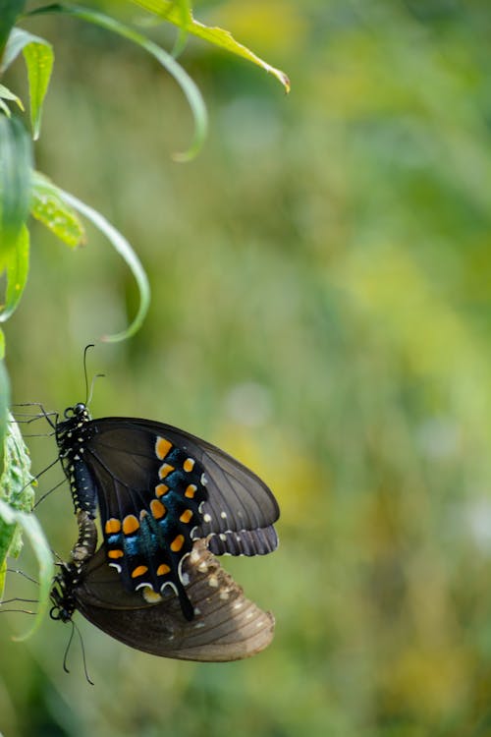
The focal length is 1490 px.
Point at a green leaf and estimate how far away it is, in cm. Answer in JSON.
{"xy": [158, 55], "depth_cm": 32.5}
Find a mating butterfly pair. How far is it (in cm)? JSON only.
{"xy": [162, 538], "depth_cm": 41.5}
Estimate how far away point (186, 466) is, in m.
0.420
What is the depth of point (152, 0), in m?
0.324
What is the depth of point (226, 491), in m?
0.423
